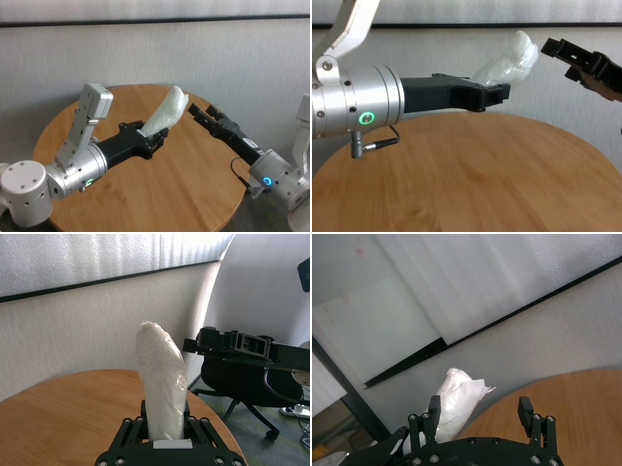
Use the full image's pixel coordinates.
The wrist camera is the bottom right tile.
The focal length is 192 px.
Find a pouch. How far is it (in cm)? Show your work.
Position in the image: (455, 402)
Endpoints: (437, 391), (469, 417)
Apparent size = sqrt((469 - 437)^2 + (417 - 391)^2) = 41 px
Physical size: about 4.5 cm
Depth = focal length * physical size / apparent size = 192 * 4.5 / 41 = 21.1 cm
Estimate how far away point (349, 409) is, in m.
2.063
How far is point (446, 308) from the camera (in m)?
0.692
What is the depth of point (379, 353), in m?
1.270
